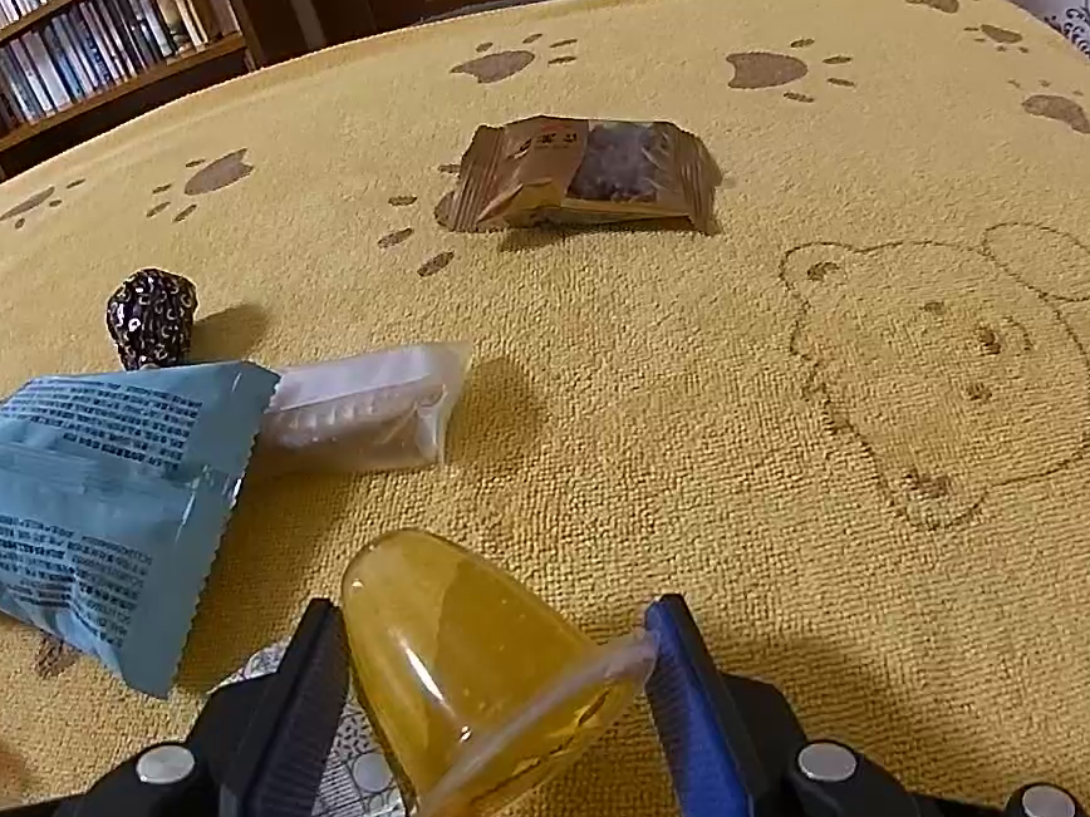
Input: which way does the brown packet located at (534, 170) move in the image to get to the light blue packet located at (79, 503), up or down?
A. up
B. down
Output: B. down
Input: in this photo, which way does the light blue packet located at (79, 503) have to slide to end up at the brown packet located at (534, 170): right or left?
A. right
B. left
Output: A. right
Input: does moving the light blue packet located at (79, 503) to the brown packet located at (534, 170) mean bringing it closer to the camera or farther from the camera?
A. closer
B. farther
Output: B. farther
